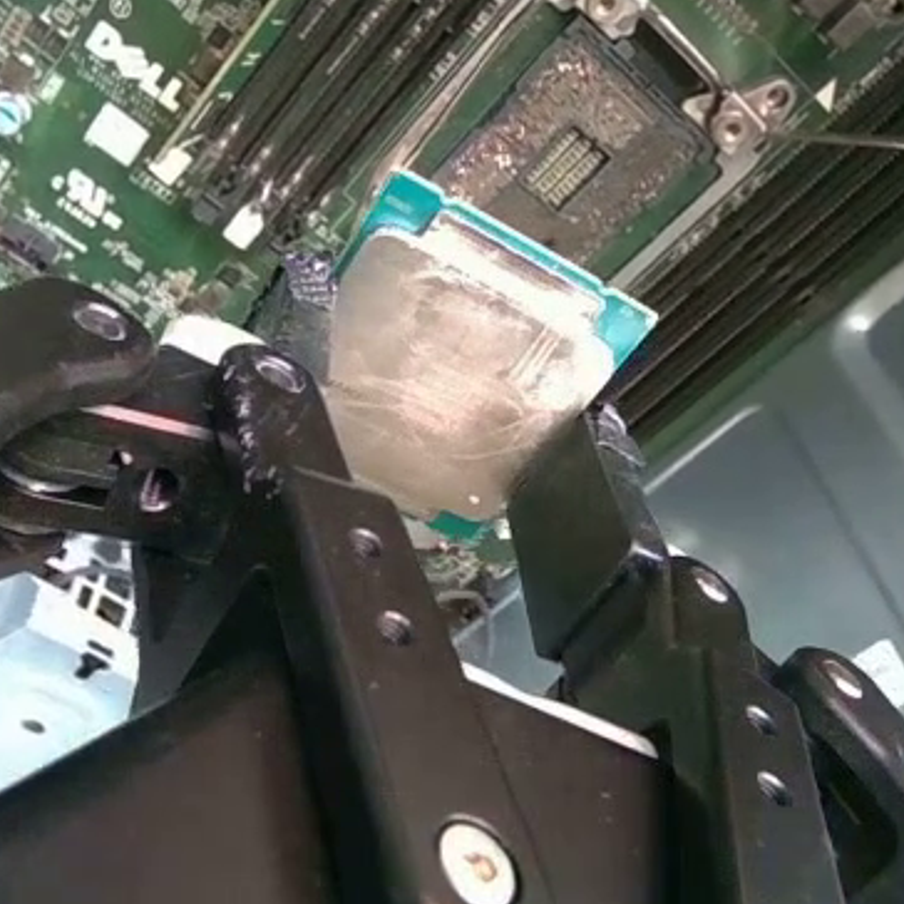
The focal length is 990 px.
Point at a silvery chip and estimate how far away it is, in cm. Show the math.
Location: (460, 373)
Endpoints: (337, 298), (556, 426)
Span in the image = √((556 − 337)² + (426 − 298)²) = 254 px
Real span ≈ 3.9 cm
Distance = focal length × real span / span in the image = 990 × 3.9 / 254 = 15.2 cm
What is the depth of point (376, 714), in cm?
6.9
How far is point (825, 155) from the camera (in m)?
0.254
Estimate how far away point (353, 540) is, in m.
0.088
